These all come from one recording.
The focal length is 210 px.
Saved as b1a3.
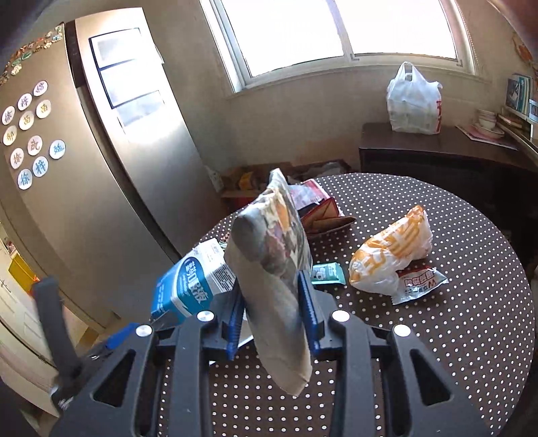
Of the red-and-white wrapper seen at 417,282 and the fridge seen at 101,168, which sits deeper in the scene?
the fridge
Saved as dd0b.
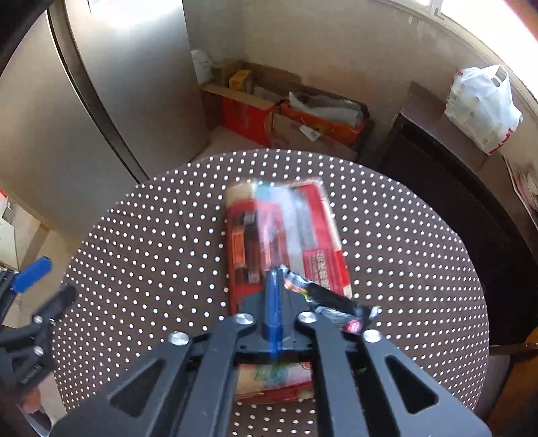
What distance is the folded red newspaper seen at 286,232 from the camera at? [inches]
6 inches
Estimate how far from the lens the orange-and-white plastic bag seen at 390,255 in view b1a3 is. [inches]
7 inches
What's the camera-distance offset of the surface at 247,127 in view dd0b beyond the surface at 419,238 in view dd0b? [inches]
35 inches
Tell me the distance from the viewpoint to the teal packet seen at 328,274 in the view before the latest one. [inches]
9 inches
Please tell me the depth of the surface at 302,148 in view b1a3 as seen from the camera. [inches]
47 inches
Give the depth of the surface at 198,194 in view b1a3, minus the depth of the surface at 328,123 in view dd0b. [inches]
15 inches
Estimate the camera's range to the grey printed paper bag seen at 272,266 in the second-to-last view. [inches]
4 inches
